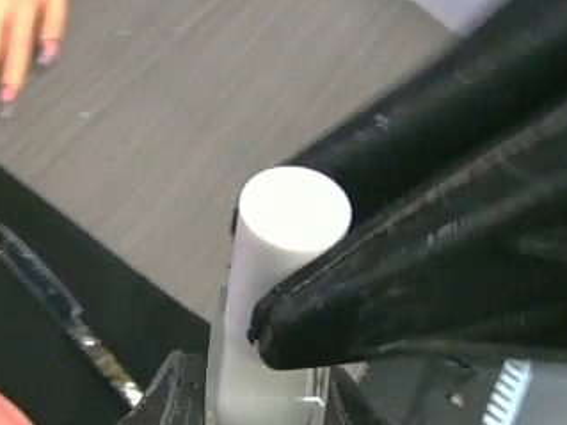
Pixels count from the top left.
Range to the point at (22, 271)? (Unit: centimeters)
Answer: 45.5cm
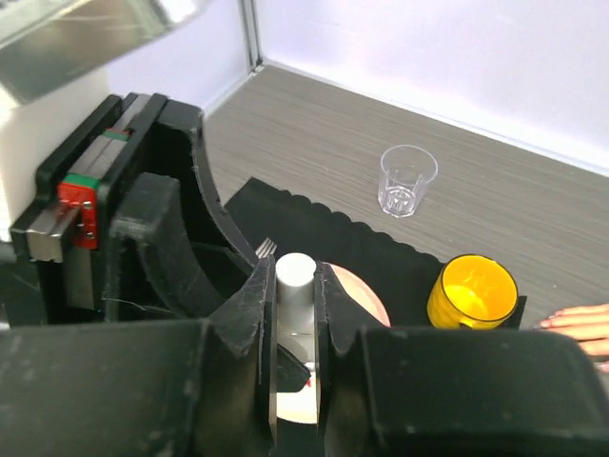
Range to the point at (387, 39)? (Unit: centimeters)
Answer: 70.9cm
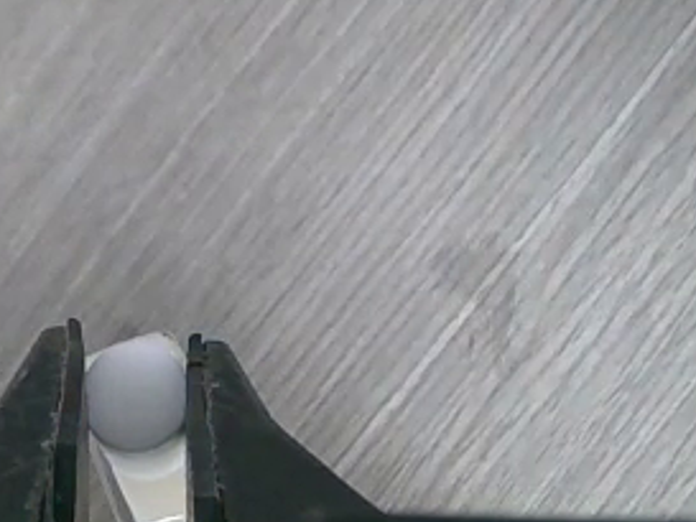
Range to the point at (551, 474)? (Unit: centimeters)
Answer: 21.3cm
